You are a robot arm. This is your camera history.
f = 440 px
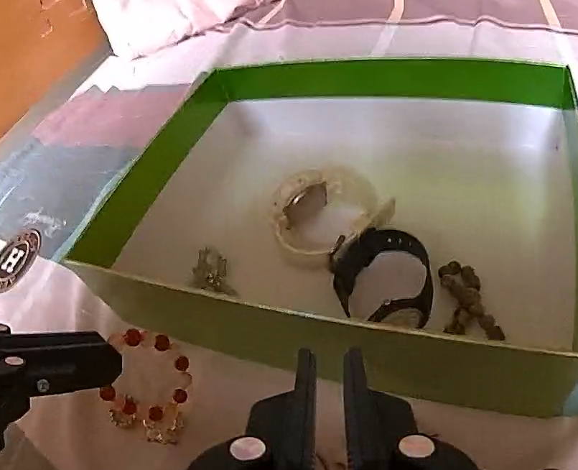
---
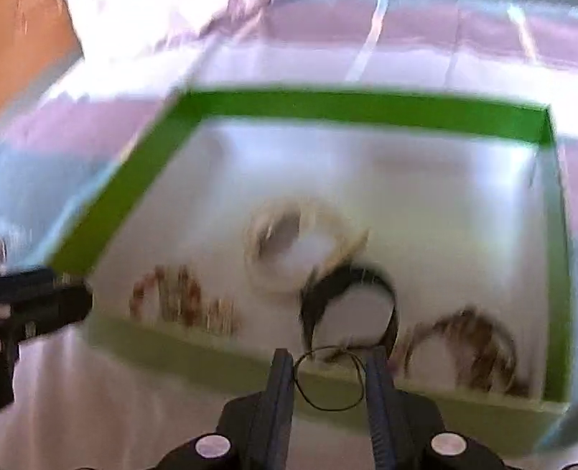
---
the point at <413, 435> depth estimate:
0.08 m
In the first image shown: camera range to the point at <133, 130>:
0.49 m
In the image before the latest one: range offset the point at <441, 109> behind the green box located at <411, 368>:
0.12 m
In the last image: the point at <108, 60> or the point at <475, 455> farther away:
the point at <108, 60>
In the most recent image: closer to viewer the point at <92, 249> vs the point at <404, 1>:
the point at <92, 249>
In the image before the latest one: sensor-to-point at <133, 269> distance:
0.30 m
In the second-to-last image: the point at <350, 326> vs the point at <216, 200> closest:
the point at <350, 326>
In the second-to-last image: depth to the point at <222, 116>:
0.37 m
